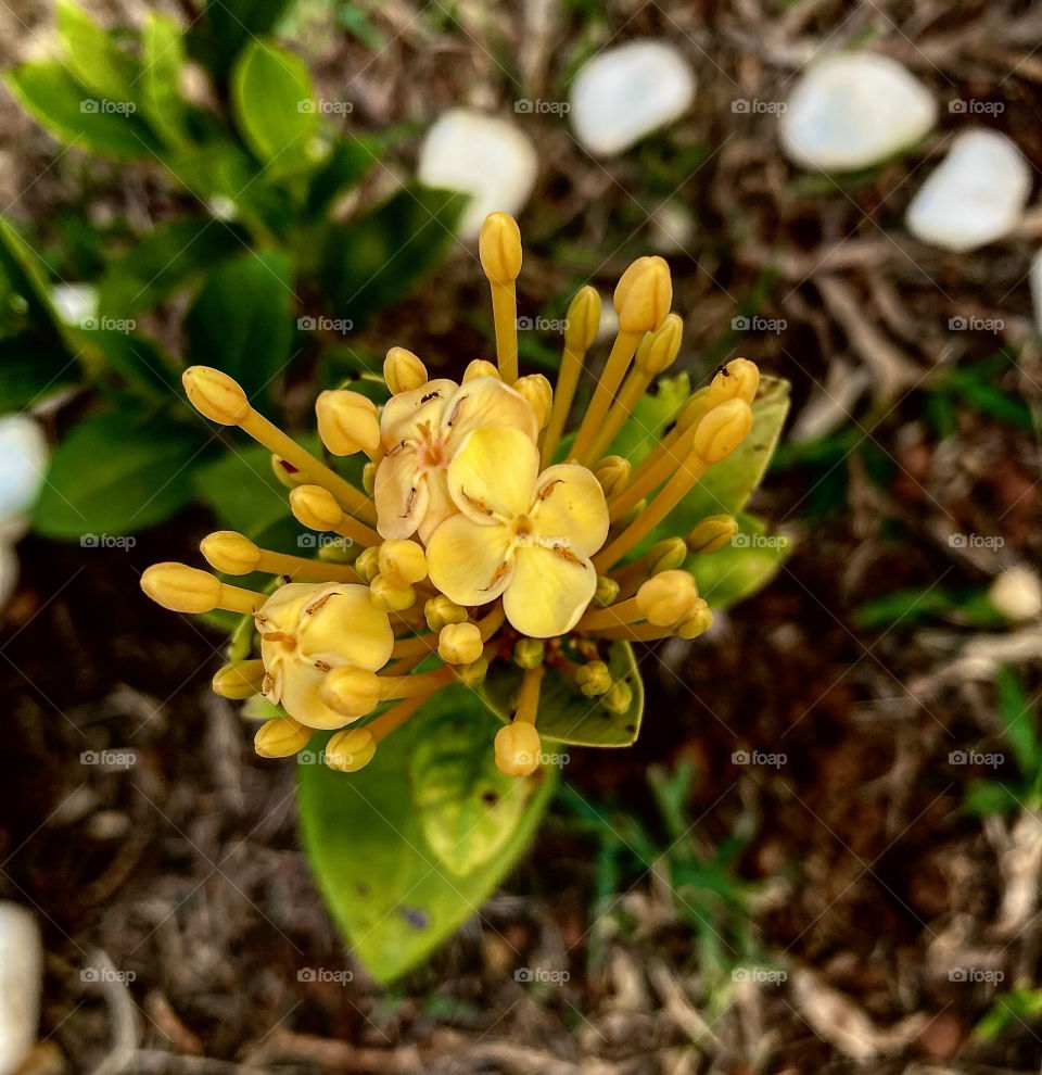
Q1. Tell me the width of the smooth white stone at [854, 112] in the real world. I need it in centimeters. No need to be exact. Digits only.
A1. 4

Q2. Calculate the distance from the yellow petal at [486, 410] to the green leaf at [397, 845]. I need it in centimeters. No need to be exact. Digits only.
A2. 9

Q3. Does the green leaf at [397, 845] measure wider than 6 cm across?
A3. No

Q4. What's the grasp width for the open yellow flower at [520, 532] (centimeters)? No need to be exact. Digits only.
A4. 3

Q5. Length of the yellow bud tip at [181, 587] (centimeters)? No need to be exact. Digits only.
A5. 1

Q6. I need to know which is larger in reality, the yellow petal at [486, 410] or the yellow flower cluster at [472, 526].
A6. yellow flower cluster

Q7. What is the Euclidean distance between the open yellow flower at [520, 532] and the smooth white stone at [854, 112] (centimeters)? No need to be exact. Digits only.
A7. 19

